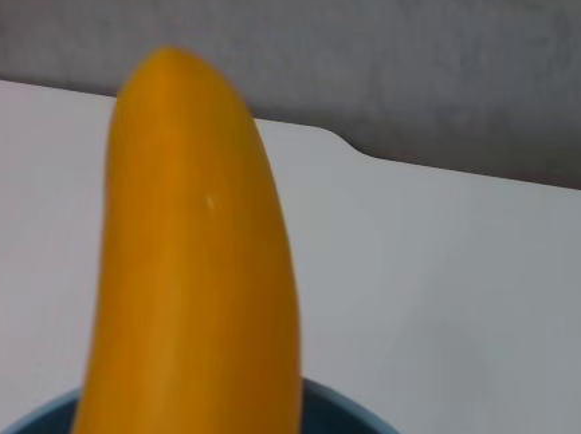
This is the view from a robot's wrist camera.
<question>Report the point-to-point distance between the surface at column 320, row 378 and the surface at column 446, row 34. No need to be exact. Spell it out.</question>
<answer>Twenty-three centimetres</answer>
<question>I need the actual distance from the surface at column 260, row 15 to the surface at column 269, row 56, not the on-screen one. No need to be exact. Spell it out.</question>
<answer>Three centimetres</answer>
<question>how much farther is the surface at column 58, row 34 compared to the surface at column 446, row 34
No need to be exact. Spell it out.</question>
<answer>Nineteen centimetres</answer>
